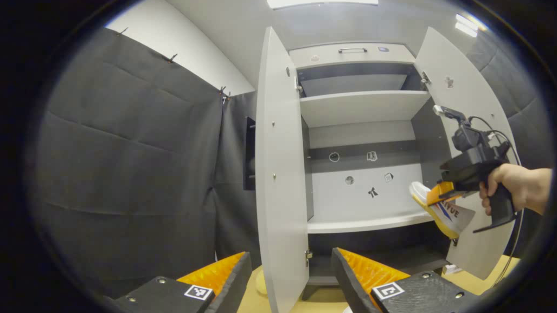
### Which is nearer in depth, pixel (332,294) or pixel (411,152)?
pixel (332,294)

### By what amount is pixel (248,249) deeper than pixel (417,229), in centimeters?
25.3cm

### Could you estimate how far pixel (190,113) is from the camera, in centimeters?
107.3cm

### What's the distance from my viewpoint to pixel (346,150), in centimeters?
64.6cm

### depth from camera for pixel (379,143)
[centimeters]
61.3cm

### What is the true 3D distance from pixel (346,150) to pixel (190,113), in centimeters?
103.3cm

